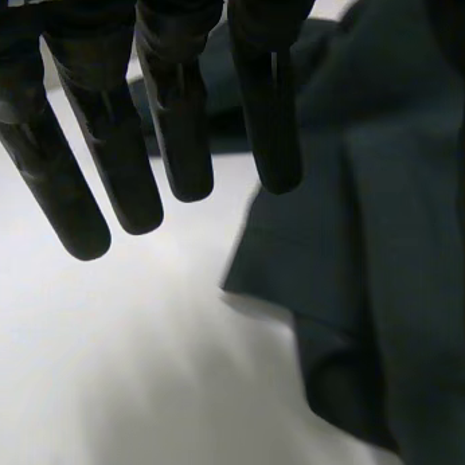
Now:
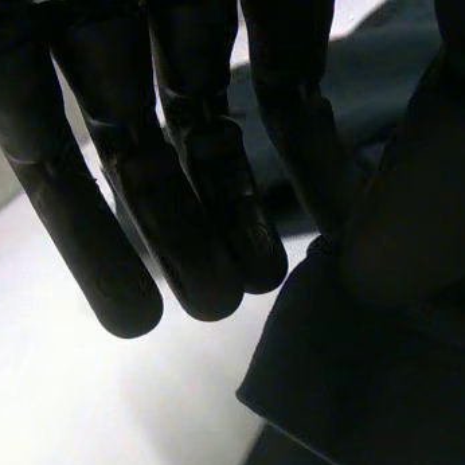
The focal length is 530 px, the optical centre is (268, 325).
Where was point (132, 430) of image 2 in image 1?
[114, 304]
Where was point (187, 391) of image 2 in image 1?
[168, 288]
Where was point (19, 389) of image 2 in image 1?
[33, 246]
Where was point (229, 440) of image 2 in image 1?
[186, 332]
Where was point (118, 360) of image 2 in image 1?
[122, 248]
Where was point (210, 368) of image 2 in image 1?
[192, 277]
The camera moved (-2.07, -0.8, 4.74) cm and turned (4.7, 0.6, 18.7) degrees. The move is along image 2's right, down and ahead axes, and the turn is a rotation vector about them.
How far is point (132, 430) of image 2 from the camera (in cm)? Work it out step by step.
Same point in image 1: (114, 304)
Lens distortion: small
With the camera's turn undone = (114, 304) rotated by (-4.7, -0.6, -18.7) degrees = (116, 399)
Parallax in y = 399 - 430 = -31 px
Pixels from centre = 399 - 325 = 74 px
Depth = (focal length × move down - pixels from centre × move ahead) / parallax = (530 × (-0.8) - 74 × 4.74) / (-31) = (-424 - 350.76) / (-31) = -774.76 / (-31) = 25.0 cm
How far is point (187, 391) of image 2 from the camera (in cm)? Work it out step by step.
Same point in image 1: (168, 288)
Lens distortion: small
With the camera's turn undone = (168, 288) rotated by (-4.7, -0.6, -18.7) degrees = (163, 366)
Parallax in y = 366 - 391 = -25 px
Pixels from centre = 366 - 325 = 41 px
Depth = (focal length × move down - pixels from centre × move ahead) / parallax = (530 × (-0.8) - 41 × 4.74) / (-25) = (-424 - 194.34) / (-25) = -618.34 / (-25) = 24.7 cm
